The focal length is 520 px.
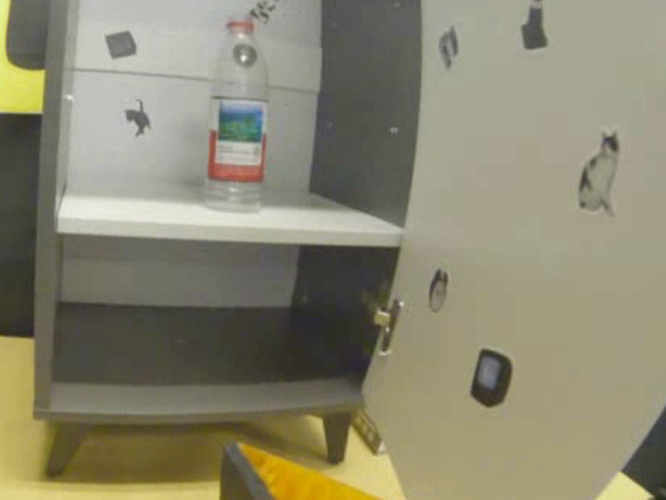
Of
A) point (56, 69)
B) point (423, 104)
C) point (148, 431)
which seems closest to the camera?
point (56, 69)

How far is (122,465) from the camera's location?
554mm

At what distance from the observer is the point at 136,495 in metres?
0.512

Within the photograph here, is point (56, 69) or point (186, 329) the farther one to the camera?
point (186, 329)

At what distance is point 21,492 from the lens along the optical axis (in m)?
0.450

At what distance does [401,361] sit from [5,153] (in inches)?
27.40

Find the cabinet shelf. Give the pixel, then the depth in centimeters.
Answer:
(224, 220), 48.2 centimeters

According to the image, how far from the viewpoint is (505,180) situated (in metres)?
0.402

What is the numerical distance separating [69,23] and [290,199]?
0.384 m

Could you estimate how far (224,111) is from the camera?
1.668 ft

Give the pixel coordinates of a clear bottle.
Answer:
(236, 117)

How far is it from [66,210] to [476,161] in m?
0.379

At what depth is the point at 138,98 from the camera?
0.646 metres

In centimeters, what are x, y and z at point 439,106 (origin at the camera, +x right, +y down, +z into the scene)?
(11.5, -15.0, 48.6)

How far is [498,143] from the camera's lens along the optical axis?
409 millimetres

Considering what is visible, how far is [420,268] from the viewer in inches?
20.07

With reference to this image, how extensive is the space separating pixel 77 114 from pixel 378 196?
423mm

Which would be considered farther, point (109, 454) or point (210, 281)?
point (210, 281)

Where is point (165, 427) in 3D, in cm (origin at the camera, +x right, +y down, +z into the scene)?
(-21.2, 28.6, 65.6)
